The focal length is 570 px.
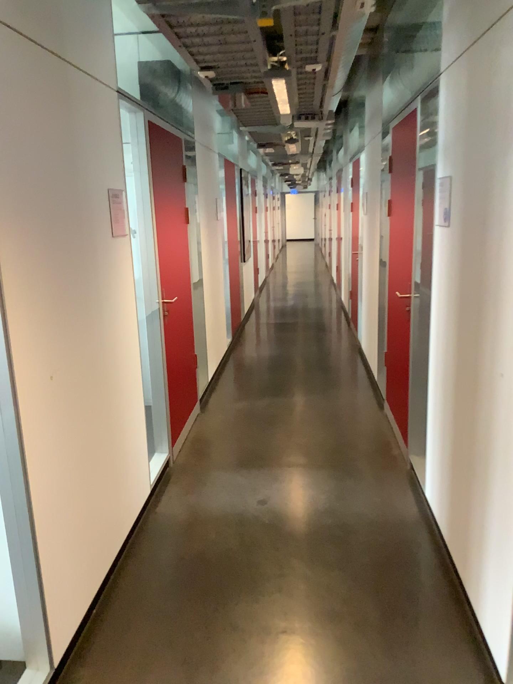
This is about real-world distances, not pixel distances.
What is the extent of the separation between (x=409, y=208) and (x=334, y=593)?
7.62 ft

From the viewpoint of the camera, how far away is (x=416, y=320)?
322cm

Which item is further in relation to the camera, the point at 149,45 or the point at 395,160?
the point at 149,45

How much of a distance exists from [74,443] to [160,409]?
1.38 meters

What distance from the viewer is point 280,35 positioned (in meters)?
2.53

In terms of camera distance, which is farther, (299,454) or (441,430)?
(299,454)

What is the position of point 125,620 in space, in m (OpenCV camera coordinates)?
(-0.53, 1.16, 2.30)

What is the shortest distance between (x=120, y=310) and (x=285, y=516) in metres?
1.39

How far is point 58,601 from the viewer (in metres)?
1.99

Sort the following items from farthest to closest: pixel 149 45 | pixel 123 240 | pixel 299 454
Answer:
pixel 149 45, pixel 299 454, pixel 123 240

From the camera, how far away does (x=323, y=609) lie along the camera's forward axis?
91.0 inches

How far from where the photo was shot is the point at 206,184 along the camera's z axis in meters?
4.91

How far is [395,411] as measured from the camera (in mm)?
4074

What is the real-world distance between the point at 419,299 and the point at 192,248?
79.8 inches

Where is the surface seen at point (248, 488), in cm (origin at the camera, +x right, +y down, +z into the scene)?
(-4, 90, 332)

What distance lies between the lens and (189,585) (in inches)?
98.0

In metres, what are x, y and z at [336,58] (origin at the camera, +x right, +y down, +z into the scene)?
(0.43, -1.46, 3.01)

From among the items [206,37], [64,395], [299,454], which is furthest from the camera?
[299,454]

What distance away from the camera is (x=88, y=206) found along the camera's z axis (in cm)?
231

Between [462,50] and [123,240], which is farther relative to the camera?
[123,240]

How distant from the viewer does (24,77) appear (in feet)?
5.83

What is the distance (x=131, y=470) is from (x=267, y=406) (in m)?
1.97

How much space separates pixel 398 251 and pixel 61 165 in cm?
248
